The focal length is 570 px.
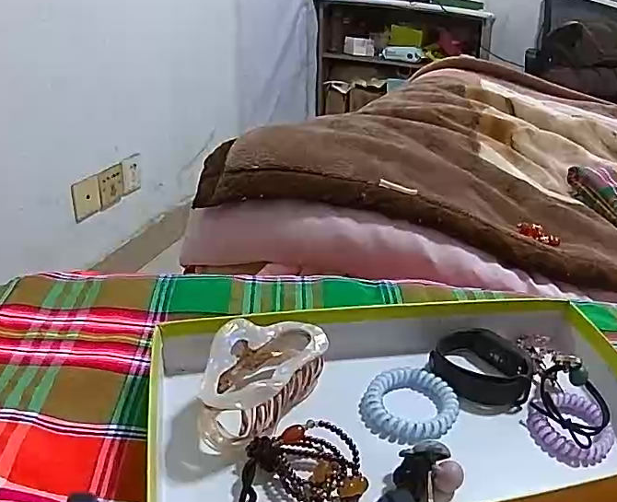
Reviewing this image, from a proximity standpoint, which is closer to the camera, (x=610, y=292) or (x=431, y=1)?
(x=610, y=292)

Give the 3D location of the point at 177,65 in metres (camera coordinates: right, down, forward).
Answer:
(-0.342, -0.519, 1.476)

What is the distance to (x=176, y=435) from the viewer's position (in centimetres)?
27.9

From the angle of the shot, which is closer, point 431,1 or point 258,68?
point 258,68

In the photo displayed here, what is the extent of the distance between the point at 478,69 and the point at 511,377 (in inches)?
64.11

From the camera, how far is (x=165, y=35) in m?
1.395

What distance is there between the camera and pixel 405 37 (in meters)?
2.335

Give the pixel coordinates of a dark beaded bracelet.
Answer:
(309, 470)

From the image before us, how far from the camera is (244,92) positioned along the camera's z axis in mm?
1849

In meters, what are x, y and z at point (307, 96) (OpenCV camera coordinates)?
(0.006, -0.664, 2.369)

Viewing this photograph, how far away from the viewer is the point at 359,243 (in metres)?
0.557

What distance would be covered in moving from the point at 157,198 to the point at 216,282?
3.771 ft

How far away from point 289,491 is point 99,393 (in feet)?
0.430

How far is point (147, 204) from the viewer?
146.1 centimetres

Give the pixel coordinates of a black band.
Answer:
[482,359]

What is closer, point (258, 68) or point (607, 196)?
point (607, 196)

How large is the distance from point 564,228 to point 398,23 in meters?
1.954

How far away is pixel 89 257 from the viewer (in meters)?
1.273

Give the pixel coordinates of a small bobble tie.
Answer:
[429, 472]

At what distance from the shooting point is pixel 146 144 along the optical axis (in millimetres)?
1418

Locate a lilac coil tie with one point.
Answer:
(569, 428)

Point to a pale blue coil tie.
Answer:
(408, 402)
